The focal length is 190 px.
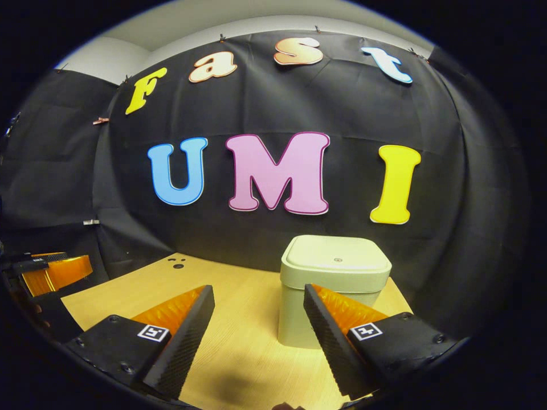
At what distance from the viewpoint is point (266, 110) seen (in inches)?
21.83

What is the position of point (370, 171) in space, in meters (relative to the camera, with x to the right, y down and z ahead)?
(0.316, -0.126, 0.530)

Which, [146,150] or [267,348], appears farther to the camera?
[146,150]

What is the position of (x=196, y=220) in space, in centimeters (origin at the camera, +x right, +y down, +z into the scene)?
(-32.8, 7.5, 74.3)

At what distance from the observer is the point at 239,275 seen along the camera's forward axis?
73.9 cm

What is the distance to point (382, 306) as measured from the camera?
0.451 meters

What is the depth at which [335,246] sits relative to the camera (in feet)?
1.235

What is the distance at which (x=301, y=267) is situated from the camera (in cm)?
27.9

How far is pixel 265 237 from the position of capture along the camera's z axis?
2.284 ft

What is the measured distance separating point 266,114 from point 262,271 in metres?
0.723

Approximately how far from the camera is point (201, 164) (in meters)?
0.648

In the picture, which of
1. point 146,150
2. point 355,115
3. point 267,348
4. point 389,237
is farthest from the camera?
point 146,150

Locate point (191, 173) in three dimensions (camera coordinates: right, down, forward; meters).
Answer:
(-0.316, -0.141, 0.662)

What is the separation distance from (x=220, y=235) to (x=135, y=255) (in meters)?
0.629

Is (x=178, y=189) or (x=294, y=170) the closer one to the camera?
(x=294, y=170)

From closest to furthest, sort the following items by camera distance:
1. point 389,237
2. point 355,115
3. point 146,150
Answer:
point 355,115 < point 389,237 < point 146,150

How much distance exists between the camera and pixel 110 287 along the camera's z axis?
1.519ft

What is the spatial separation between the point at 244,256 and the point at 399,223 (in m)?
0.655

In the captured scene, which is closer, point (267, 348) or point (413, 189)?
point (267, 348)

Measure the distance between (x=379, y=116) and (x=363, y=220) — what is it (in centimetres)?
41.3

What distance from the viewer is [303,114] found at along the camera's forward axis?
1.751 ft

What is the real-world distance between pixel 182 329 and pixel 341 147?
60.7cm

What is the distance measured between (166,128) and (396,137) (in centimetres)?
88.3
